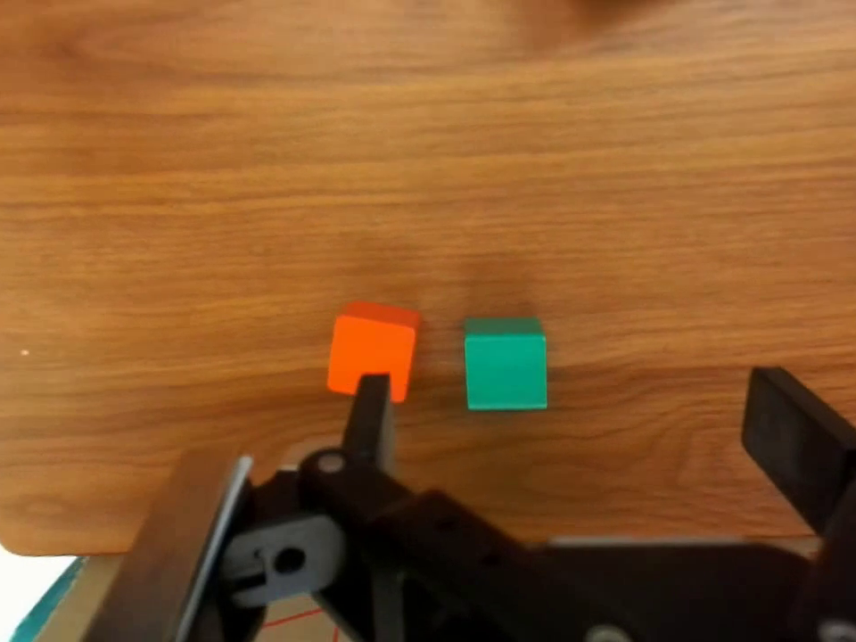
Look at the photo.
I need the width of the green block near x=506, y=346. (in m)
Around 0.03 m
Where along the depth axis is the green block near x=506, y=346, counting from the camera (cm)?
Around 25 cm
